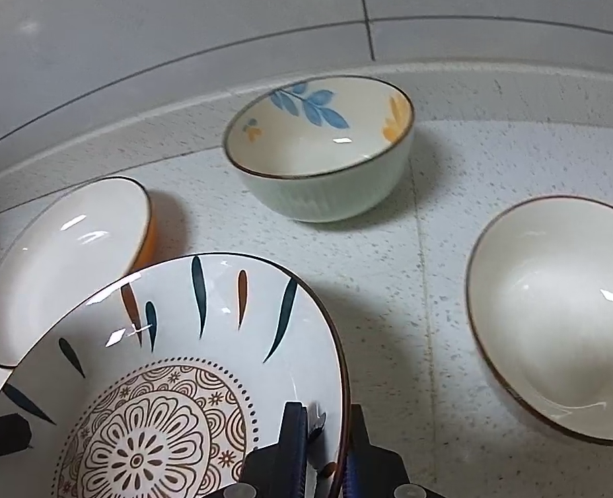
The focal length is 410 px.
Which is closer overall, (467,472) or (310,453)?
(310,453)

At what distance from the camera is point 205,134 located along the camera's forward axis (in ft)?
1.080

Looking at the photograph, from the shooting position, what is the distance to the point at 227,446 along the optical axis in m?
0.143

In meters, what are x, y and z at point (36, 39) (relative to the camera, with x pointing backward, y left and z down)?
(-0.269, 0.235, -0.197)

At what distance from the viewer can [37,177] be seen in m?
0.375

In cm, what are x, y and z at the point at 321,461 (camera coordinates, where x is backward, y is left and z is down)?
(-9.8, -0.4, 5.6)

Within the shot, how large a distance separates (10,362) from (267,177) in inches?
8.60

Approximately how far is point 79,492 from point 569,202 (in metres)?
0.258

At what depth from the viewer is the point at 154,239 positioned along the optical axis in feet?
0.868

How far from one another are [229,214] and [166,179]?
9.4 cm

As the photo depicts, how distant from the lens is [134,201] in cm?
29.4

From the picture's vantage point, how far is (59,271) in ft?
0.959

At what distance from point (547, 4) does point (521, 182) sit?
13.1 centimetres

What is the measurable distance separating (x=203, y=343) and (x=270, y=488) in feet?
0.356

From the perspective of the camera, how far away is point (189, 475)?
13.9 cm

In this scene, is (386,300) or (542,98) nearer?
(386,300)

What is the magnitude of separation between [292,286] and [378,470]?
0.275 feet

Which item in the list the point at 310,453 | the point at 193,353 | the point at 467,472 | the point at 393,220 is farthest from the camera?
the point at 393,220

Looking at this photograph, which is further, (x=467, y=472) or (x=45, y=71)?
(x=45, y=71)

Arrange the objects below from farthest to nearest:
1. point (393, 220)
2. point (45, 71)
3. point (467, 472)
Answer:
point (45, 71) → point (393, 220) → point (467, 472)

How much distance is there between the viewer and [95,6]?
0.250 meters

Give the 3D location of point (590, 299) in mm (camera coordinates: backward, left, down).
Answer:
(-164, -139, 19)

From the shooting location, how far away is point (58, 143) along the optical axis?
350 mm
